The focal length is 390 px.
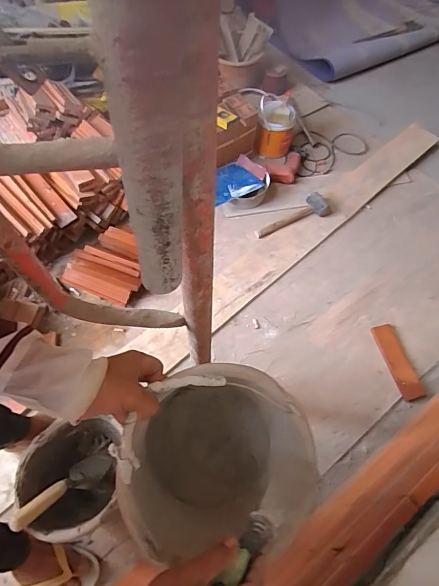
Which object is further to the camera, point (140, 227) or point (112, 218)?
point (112, 218)

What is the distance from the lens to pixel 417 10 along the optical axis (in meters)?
2.138

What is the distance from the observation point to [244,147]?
1.494 metres

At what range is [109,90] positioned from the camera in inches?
7.70

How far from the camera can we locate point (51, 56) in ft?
5.878

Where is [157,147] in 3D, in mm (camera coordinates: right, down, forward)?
(-35, -86, 224)

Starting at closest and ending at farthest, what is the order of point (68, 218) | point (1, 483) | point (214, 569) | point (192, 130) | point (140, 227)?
1. point (192, 130)
2. point (140, 227)
3. point (214, 569)
4. point (1, 483)
5. point (68, 218)

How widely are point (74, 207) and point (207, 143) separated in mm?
1113

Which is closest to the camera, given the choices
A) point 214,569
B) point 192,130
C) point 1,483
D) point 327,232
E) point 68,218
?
point 192,130

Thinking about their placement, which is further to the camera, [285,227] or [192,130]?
[285,227]

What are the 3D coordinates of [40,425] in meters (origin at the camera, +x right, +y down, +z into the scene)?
(-0.447, 0.329, 1.014)

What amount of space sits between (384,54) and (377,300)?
1.655 metres

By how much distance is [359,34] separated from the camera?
206.3 cm

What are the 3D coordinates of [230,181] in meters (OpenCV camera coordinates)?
(0.044, -0.417, 1.416)

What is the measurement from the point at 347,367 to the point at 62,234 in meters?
1.013

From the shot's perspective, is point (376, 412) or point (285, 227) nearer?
point (376, 412)

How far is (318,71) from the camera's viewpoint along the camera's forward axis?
1.848m

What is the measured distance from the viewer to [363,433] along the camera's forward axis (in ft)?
3.512

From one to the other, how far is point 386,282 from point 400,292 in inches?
2.20

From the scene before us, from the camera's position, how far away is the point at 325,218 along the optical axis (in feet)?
4.665

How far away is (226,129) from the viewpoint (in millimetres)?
1349

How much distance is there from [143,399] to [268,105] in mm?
1399

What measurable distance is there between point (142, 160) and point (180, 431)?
1.579ft
